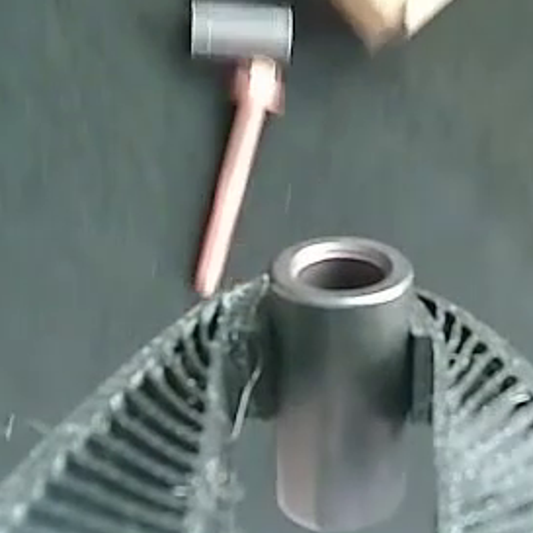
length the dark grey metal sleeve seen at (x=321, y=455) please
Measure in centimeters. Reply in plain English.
The longest visible dimension of the dark grey metal sleeve seen at (x=321, y=455) is 4.1cm.
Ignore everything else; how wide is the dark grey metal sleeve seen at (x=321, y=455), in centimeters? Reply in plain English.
For the dark grey metal sleeve seen at (x=321, y=455), the width is 1.8cm.
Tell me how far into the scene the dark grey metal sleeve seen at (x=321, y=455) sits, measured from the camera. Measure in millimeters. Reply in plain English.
The distance between the lens and the dark grey metal sleeve seen at (x=321, y=455) is 124mm.
